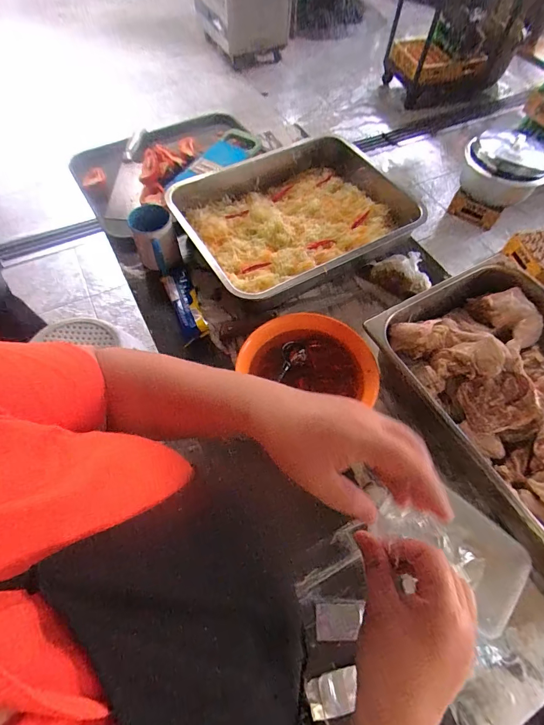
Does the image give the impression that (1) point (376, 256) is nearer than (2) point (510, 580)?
No

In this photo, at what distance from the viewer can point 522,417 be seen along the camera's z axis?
51.6 centimetres

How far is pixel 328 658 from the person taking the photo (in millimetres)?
443

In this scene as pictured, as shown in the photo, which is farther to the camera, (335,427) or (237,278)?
(237,278)

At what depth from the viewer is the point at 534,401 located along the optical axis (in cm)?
51.1

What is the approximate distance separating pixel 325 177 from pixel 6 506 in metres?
0.878

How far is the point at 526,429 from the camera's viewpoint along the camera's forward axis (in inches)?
20.86

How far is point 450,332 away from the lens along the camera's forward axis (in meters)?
0.586

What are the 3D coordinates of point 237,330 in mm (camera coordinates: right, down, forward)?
(-64, -59, 674)

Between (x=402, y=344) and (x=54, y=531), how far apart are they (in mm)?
526

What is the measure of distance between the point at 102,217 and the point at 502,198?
2216 mm

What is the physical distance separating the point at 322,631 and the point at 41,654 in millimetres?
415

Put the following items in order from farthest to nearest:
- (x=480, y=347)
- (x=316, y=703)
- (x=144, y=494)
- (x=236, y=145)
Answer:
(x=236, y=145) > (x=480, y=347) > (x=316, y=703) > (x=144, y=494)

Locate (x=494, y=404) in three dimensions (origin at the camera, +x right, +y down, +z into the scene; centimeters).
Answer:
(32.8, 6.2, 53.1)

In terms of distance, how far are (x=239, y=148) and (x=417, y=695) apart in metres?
1.068

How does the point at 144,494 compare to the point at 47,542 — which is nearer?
the point at 47,542

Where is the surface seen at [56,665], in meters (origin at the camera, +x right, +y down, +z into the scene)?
(-0.090, 0.126, 0.150)

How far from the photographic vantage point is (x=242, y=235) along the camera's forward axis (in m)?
0.748

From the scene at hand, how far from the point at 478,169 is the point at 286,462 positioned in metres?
2.391

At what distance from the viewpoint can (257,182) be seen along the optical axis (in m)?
0.803

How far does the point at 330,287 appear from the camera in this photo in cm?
72.7

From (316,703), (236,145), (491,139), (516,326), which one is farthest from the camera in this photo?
(491,139)

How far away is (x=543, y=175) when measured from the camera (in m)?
1.970
